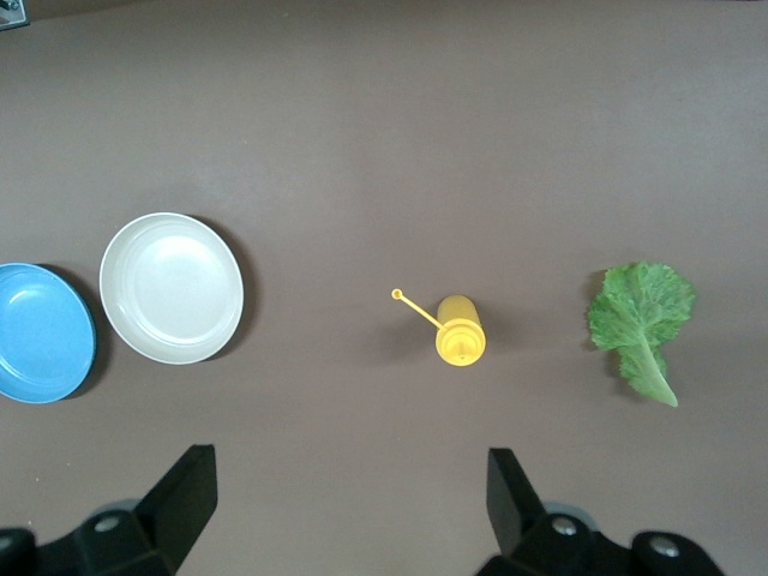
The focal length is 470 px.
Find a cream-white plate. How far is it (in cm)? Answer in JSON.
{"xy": [169, 275], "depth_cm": 61.1}
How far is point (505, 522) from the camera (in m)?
0.13
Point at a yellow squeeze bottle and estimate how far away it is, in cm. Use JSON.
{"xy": [460, 342], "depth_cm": 43.7}
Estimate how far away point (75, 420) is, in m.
0.67
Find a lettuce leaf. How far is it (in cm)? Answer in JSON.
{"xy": [641, 309], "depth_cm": 53.5}
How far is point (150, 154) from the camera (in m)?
0.59
